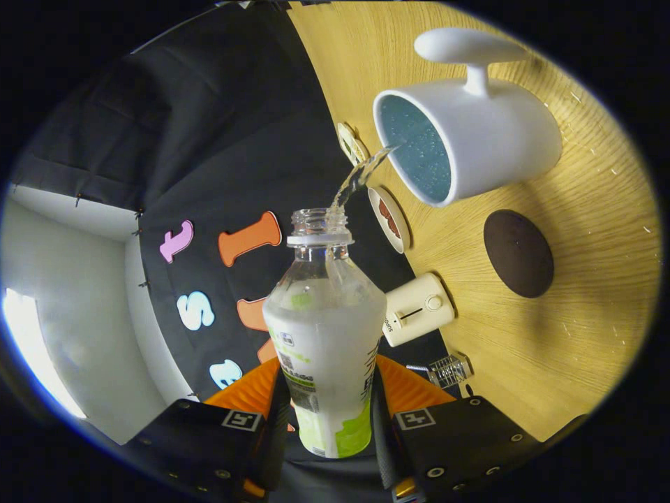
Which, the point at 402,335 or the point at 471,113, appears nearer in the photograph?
the point at 471,113

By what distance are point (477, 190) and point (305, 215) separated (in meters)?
0.074

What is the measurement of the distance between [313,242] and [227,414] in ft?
0.302

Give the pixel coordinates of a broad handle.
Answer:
(467, 49)

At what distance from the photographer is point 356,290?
0.311 ft

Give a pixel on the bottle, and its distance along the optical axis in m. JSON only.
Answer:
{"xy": [324, 335], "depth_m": 0.084}

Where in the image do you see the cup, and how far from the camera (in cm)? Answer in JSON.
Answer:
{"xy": [477, 133], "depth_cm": 5.8}

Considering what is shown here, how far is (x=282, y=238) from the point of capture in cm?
76.6

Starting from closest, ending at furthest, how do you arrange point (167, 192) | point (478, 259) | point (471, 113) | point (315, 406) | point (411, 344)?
1. point (471, 113)
2. point (315, 406)
3. point (478, 259)
4. point (411, 344)
5. point (167, 192)

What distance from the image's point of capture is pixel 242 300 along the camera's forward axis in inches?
29.75

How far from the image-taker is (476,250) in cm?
23.1

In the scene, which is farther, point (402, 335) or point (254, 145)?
point (254, 145)

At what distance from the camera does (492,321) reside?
242mm

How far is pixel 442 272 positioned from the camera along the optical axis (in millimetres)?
368

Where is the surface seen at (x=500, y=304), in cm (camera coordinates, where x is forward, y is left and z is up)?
(21.0, -19.5, -6.9)

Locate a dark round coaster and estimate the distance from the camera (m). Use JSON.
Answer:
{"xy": [518, 253], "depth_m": 0.150}

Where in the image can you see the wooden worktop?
(576,314)

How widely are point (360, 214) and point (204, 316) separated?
75.8 centimetres

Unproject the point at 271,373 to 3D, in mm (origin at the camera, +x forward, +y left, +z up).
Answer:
(107, 36, -78)

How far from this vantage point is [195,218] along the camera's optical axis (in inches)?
35.38

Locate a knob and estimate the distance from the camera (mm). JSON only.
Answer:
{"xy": [435, 303], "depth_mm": 373}

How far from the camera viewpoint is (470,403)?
61 millimetres

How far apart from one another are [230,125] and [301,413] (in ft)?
3.737
